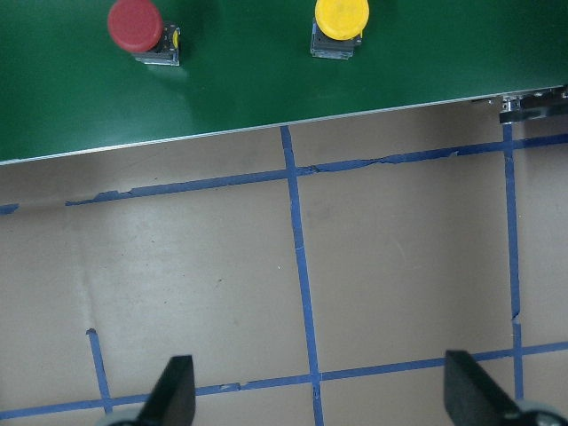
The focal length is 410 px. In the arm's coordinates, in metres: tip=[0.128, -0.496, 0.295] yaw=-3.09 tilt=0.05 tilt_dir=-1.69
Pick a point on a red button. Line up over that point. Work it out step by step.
Red button: pixel (135, 22)
Going straight down, the gripper lands at: (295, 247)
Error right in the image: about -0.123 m
Error up in the image: about 0.197 m
Image right, in the arm's axes = (cos(yaw), sin(yaw)) = (cos(-3.09), sin(-3.09)) = (-0.999, -0.052)
Image up, in the arm's axes = (-sin(yaw), cos(yaw)) = (0.052, -0.999)
Move = error right * image right + error up * image up = -0.123 * (-0.999, -0.052) + 0.197 * (0.052, -0.999) = (0.133, -0.190) m
New position = tip + move = (0.128, -0.496) + (0.133, -0.190) = (0.261, -0.686) m
Distance to move = sqrt(0.133^2 + (-0.190)^2) = 0.232 m
Lined up already (within 0.02 m)? 0.232 >= 0.02, so no
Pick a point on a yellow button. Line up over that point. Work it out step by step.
Yellow button: pixel (342, 19)
Going straight down, the gripper lands at: (295, 247)
Error right in the image: about 0.037 m
Error up in the image: about 0.196 m
Image right, in the arm's axes = (cos(yaw), sin(yaw)) = (cos(-3.09), sin(-3.09)) = (-0.999, -0.052)
Image up, in the arm's axes = (-sin(yaw), cos(yaw)) = (0.052, -0.999)
Move = error right * image right + error up * image up = 0.037 * (-0.999, -0.052) + 0.196 * (0.052, -0.999) = (-0.027, -0.198) m
New position = tip + move = (0.128, -0.496) + (-0.027, -0.198) = (0.101, -0.694) m
Distance to move = sqrt((-0.027)^2 + (-0.198)^2) = 0.200 m
Lined up already (within 0.02 m)? 0.200 >= 0.02, so no
